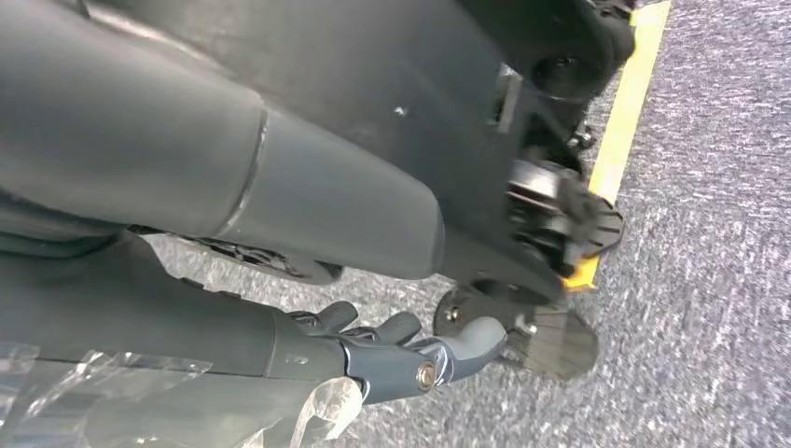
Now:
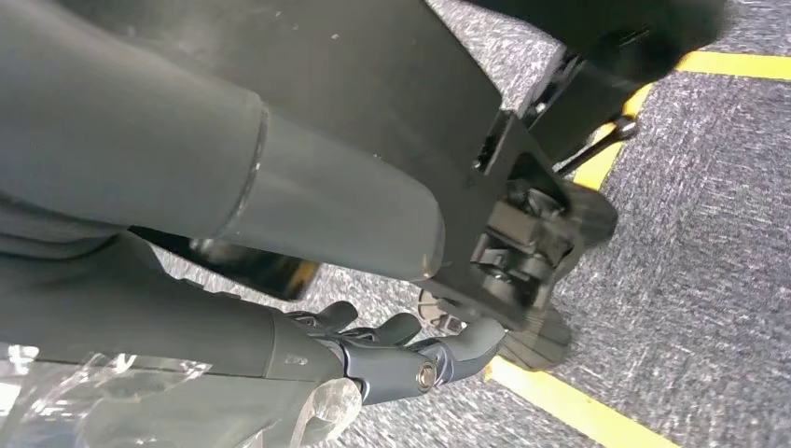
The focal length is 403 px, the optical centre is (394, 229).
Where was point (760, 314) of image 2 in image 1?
out of view
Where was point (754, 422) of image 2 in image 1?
out of view
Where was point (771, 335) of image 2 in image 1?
out of view
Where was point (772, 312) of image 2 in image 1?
out of view
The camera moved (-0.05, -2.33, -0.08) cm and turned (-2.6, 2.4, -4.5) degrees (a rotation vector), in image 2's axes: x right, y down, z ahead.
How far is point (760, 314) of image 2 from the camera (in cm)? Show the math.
In image 1: out of view, so can't triangulate
Depth ≈ 37.9 cm
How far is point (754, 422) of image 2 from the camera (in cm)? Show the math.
In image 1: out of view, so can't triangulate
Depth ≈ 34.9 cm
